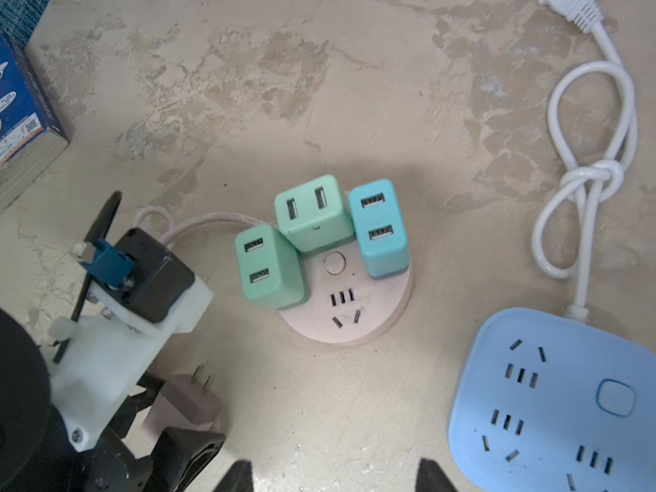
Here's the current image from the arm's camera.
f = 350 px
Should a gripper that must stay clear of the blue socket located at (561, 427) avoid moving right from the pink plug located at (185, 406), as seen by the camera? yes
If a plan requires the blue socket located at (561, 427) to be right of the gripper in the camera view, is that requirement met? yes
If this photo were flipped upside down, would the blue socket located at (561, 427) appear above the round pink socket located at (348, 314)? yes
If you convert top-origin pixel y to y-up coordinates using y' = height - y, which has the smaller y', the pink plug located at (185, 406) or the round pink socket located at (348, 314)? the pink plug
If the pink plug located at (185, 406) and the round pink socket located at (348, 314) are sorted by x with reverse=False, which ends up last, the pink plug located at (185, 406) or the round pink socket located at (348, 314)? the round pink socket
